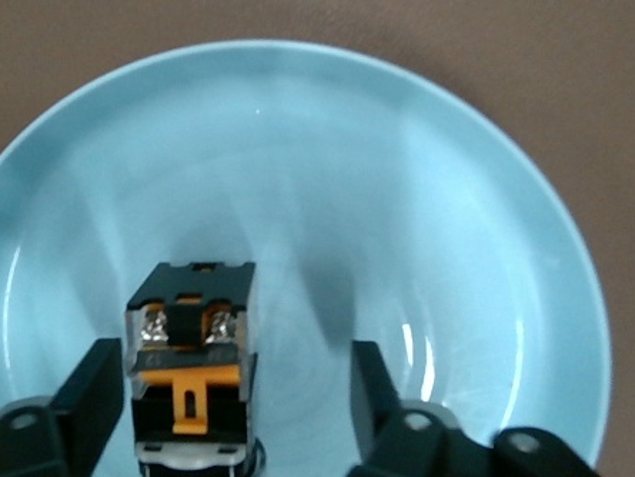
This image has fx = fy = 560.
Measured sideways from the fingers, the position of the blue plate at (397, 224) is 0.047 m to the right.
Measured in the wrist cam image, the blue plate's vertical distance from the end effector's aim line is 0.048 m up.
